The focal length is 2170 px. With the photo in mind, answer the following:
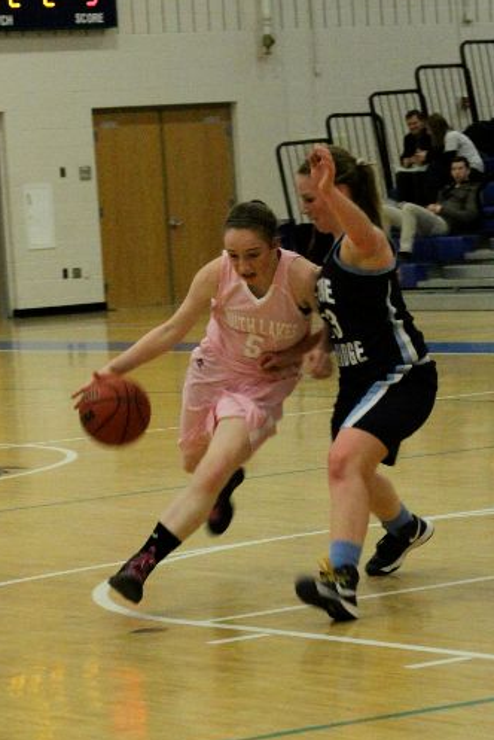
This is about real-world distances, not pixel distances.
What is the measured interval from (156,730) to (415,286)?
59.5 ft

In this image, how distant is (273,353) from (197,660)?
1402 mm

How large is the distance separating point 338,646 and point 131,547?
2124 millimetres

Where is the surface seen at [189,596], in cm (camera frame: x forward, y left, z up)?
(719, 19, -75)

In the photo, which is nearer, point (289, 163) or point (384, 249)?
point (384, 249)

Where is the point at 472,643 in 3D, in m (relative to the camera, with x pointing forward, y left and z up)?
(6.15, -0.64, -0.78)

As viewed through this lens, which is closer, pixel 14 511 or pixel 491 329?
pixel 14 511

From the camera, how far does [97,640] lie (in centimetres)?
650

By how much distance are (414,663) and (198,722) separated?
0.81m

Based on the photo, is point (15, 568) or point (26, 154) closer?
point (15, 568)

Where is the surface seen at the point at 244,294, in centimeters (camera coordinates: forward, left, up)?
(713, 1, 25)

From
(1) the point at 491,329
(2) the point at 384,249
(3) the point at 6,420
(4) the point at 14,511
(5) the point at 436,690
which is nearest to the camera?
(5) the point at 436,690

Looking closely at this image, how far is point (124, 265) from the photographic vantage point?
86.6 ft

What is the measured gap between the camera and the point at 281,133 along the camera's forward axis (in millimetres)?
27002

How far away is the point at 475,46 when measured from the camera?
27.7m

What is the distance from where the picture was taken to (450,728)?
16.9 feet

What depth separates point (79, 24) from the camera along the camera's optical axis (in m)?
25.2

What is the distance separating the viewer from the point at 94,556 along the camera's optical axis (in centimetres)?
810

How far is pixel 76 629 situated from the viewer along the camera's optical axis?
6.69 meters

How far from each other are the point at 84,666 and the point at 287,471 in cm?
426

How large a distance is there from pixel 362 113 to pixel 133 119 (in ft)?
9.11

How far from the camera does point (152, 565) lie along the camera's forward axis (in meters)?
6.80

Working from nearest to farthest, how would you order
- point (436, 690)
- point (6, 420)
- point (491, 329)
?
point (436, 690), point (6, 420), point (491, 329)
